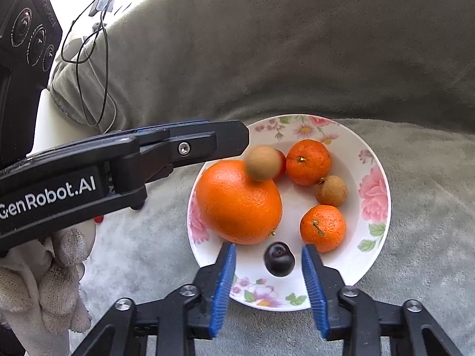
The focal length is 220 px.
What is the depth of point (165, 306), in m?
0.066
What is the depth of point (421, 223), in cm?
16.2
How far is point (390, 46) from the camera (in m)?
0.149
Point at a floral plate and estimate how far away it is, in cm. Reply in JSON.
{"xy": [365, 210], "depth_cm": 16.6}
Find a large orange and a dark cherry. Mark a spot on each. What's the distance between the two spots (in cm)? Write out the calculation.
Large orange: pixel (240, 208), depth ≈ 15.8 cm
Dark cherry: pixel (278, 257), depth ≈ 15.6 cm
Offset across the image ≈ 4.5 cm
Depth offset = 15.8 - 15.6 = 0.2 cm
Straight-line distance = √(offset across the image² + depth offset²) = √(4.5² + 0.2²) = 4.5 cm
